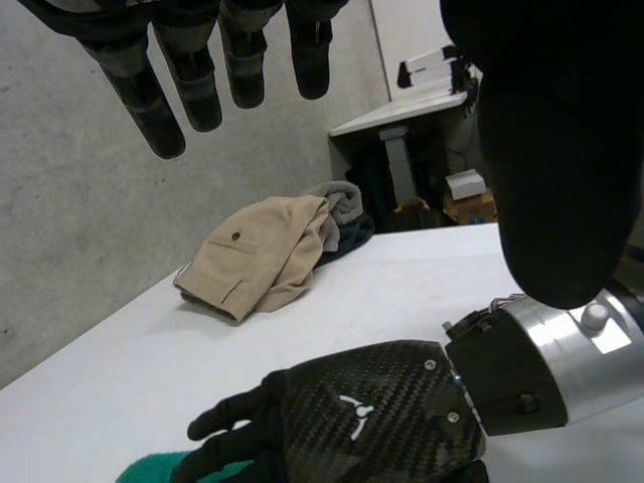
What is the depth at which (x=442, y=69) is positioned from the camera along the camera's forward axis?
209.2 centimetres

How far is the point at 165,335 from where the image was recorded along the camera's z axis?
25.01 inches

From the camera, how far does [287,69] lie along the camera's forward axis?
1485 millimetres

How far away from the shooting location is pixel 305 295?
0.621 meters

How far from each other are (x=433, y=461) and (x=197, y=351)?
44.2 cm

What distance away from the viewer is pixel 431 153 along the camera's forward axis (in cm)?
212.6

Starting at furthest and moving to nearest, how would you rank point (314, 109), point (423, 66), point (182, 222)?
1. point (423, 66)
2. point (314, 109)
3. point (182, 222)

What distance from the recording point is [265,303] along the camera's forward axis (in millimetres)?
609

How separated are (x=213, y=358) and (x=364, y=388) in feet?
1.228

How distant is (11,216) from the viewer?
0.658 meters

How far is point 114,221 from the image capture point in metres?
0.821

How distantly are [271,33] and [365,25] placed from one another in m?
1.126

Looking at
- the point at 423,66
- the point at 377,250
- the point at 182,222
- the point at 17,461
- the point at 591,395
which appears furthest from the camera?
the point at 423,66

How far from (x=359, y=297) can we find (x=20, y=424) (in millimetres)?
488

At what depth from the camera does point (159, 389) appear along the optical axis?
1.647 ft

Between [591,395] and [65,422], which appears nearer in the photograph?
[591,395]

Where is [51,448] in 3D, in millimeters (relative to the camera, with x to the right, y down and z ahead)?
(-318, 239, 459)

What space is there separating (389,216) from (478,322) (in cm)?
183.7

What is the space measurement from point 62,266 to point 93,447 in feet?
1.345

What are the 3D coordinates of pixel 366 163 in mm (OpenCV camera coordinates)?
(221, -411, 1994)

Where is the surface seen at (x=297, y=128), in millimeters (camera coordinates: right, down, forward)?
(-99, -451, 1525)

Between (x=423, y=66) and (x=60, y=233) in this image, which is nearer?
(x=60, y=233)

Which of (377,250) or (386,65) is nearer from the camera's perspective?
(377,250)
